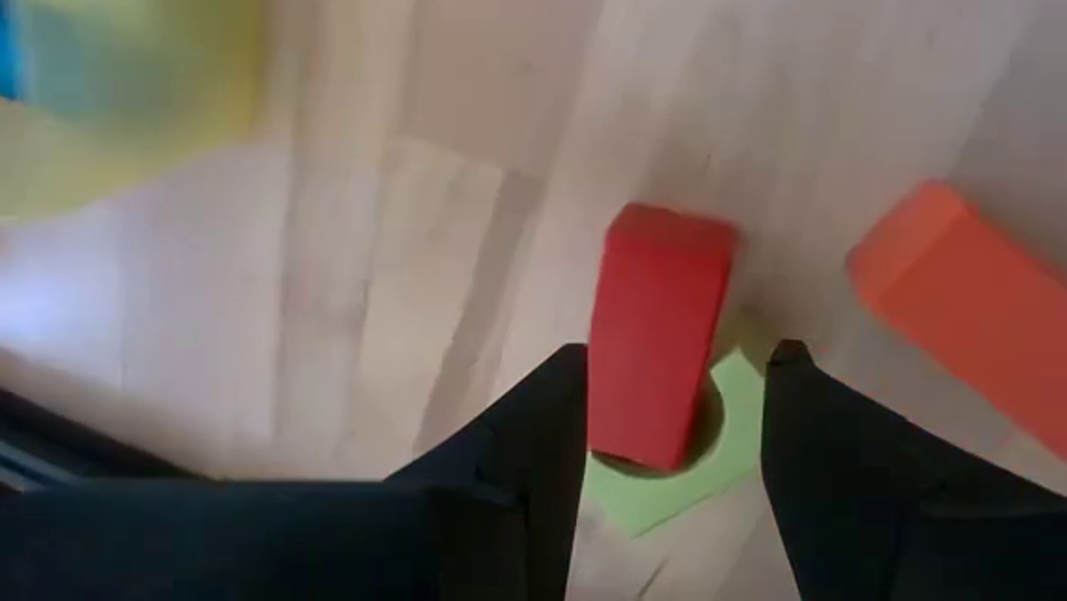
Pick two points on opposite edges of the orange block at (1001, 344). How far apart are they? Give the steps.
True size: about 2.8 cm
Endpoints: (970, 386), (1056, 275)
Size in the image = sqrt((1056 - 970)^2 + (386 - 275)^2) = 140 px
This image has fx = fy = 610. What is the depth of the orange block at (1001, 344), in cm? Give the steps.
Depth = focal length * true size / size in the image = 610 * 2.8 / 140 = 12.2 cm
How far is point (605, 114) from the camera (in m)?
0.158
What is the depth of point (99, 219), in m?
0.208
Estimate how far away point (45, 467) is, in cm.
22.8
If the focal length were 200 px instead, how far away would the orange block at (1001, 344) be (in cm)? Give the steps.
Depth = focal length * true size / size in the image = 200 * 2.8 / 140 = 4.0 cm
